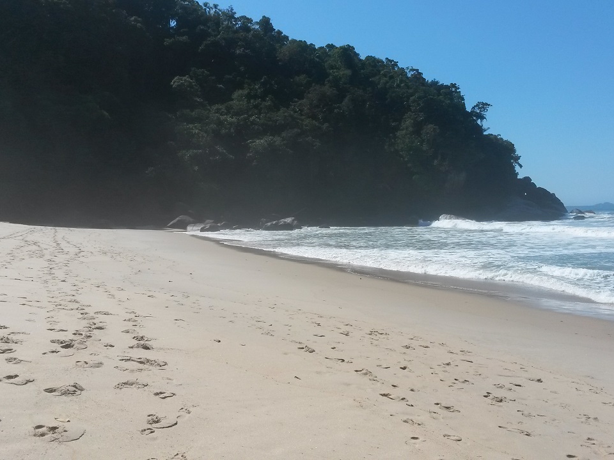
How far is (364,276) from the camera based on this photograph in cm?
1023

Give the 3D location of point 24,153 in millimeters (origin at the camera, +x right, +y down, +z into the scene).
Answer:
(-15310, -4192, 26610)

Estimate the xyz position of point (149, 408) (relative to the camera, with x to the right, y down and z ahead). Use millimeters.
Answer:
(-866, 989, 2680)

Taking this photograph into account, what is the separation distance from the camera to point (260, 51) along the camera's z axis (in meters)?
39.3

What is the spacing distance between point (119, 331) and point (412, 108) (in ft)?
130

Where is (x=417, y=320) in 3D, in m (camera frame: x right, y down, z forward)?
(1.46, 1.19, 6.24)

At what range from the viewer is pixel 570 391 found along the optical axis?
12.5ft

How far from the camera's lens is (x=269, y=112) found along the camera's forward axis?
34.5 m

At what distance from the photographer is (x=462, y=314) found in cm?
677

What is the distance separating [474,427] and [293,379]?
1.27m

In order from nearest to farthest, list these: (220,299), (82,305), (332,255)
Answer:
(82,305), (220,299), (332,255)

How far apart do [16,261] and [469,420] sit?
744 cm

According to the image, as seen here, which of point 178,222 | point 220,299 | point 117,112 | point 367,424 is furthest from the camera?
point 117,112

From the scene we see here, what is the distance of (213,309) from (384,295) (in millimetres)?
3388

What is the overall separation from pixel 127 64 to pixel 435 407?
118 ft

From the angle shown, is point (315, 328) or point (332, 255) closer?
point (315, 328)

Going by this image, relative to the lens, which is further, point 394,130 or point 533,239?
point 394,130

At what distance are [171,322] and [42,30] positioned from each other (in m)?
31.8

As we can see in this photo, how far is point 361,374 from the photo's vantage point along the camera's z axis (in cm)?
377

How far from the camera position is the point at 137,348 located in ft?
12.1

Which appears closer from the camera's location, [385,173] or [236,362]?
[236,362]

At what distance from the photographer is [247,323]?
201 inches

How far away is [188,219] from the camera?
2677 cm
